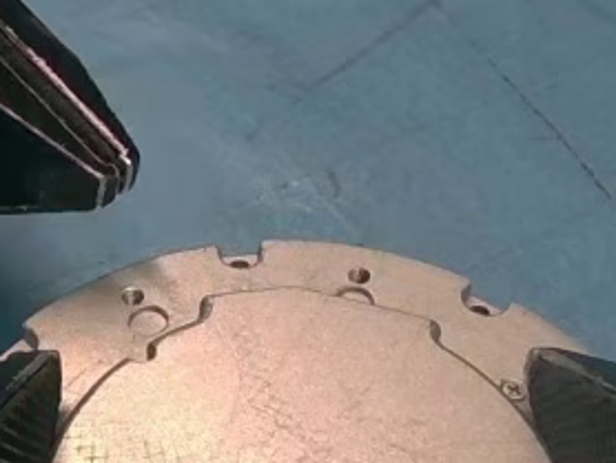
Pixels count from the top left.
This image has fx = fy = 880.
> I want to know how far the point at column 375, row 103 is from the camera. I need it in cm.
The camera is separated from the point at column 375, row 103 by 20.8 cm.
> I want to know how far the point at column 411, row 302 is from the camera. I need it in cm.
The camera is separated from the point at column 411, row 302 by 11.9 cm.
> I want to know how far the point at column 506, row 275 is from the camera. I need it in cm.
The camera is separated from the point at column 506, row 275 by 17.8 cm.
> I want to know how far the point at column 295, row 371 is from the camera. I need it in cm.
The camera is separated from the point at column 295, row 371 by 10.1 cm.
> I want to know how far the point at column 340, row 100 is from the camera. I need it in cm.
The camera is separated from the point at column 340, row 100 by 20.7 cm.
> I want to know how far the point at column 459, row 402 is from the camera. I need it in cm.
The camera is separated from the point at column 459, row 402 by 10.0 cm.
